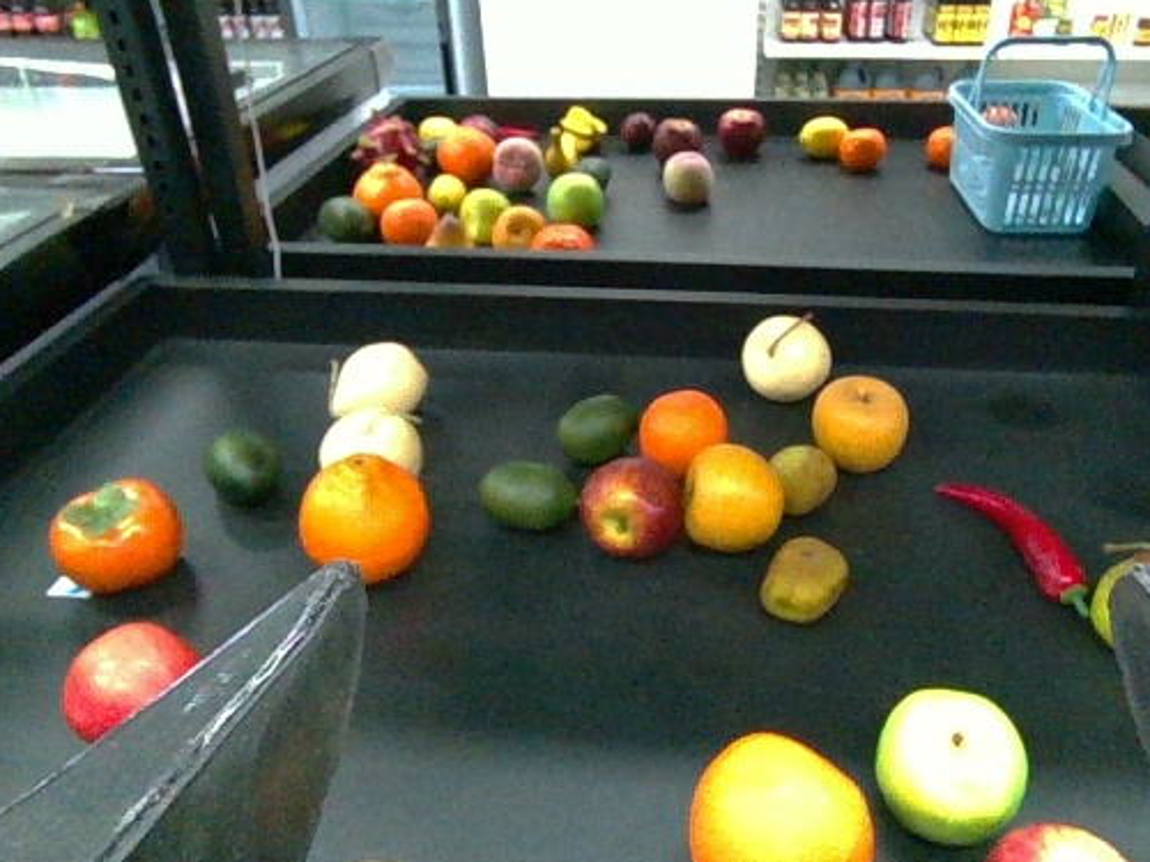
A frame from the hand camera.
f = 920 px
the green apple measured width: 8.5 cm.
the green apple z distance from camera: 50.3 cm.
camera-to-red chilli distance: 73.6 cm.
